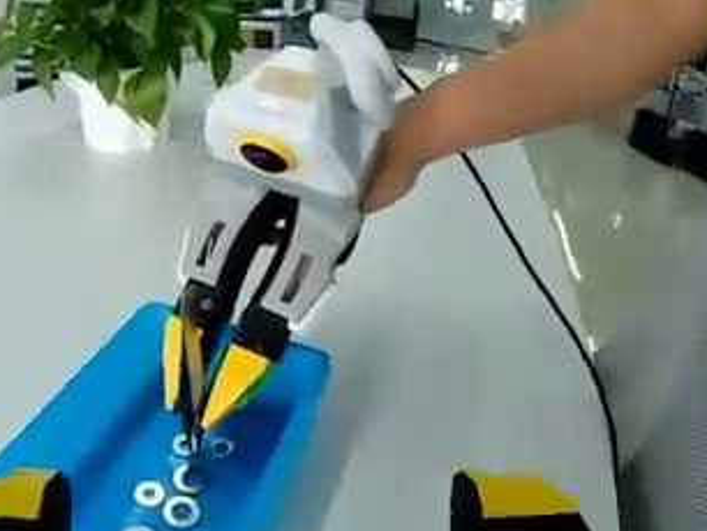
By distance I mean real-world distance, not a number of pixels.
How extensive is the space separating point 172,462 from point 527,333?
0.302 meters

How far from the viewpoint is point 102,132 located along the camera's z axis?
0.627 m

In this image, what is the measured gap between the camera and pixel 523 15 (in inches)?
204.00

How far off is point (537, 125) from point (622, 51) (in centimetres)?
8.0

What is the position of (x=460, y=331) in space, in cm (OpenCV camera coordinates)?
(9.0, 5.3, 39.4)

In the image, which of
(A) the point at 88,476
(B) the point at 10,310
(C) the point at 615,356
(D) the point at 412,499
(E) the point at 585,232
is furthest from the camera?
(E) the point at 585,232

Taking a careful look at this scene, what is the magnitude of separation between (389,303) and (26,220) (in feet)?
1.294

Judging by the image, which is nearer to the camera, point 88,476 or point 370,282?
point 88,476

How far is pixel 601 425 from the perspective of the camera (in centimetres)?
31.6

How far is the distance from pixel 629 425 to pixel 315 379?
0.264m

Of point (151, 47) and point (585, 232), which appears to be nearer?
point (151, 47)

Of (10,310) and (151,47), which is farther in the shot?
(151,47)

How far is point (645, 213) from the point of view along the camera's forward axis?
3.022 meters

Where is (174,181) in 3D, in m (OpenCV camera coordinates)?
(-0.220, -0.106, 0.572)

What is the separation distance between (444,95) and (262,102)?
0.463 ft

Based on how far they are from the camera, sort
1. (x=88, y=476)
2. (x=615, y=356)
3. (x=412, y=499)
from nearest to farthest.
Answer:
(x=88, y=476), (x=412, y=499), (x=615, y=356)

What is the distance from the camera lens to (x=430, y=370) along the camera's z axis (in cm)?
35.0

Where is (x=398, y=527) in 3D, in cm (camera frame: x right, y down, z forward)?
(3.0, 14.0, 23.7)

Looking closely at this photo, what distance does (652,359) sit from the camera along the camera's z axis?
1.110 feet

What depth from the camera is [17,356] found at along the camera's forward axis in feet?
0.939

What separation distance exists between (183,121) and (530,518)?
2.775ft

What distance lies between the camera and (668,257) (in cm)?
246.2

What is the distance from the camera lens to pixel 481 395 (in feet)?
1.094
